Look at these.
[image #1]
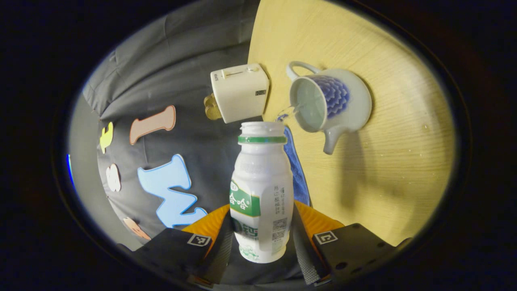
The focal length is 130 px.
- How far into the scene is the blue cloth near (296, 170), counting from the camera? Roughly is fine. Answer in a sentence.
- The distance from the camera to the blue cloth near (296, 170) comes out to 34 centimetres.
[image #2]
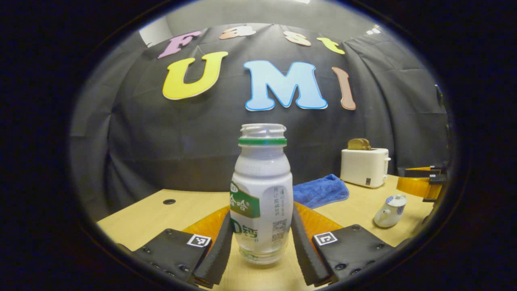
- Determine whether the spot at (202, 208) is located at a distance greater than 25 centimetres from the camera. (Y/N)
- Y
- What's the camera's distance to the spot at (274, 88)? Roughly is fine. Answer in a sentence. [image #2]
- The distance between the lens and the spot at (274, 88) is 47 centimetres.
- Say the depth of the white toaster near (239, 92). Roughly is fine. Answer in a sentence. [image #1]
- The distance between the lens and the white toaster near (239, 92) is 38 centimetres.
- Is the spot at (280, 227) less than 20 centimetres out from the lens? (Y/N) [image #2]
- Y
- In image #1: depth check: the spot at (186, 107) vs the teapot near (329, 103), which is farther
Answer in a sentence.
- Given the spot at (186, 107) and the teapot near (329, 103), the farther one from the lens is the spot at (186, 107).
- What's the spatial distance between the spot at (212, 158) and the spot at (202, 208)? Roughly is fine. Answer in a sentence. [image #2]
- Measured in 3D, the distance from the spot at (212, 158) to the spot at (202, 208) is 22 centimetres.
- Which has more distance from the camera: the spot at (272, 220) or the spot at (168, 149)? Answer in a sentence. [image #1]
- Out of the spot at (168, 149) and the spot at (272, 220), the one further from the camera is the spot at (168, 149).
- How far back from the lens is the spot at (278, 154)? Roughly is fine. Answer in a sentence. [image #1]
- The camera is separated from the spot at (278, 154) by 9 centimetres.
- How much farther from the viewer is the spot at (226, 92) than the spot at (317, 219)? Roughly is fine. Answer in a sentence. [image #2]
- Relative to the spot at (317, 219), the spot at (226, 92) is further back by 37 centimetres.
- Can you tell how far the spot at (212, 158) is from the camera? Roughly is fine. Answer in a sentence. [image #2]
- Along the camera's viewing axis, the spot at (212, 158) is 47 centimetres out.
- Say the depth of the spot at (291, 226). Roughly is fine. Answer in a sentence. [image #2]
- Seen from the camera, the spot at (291, 226) lies at a depth of 10 centimetres.
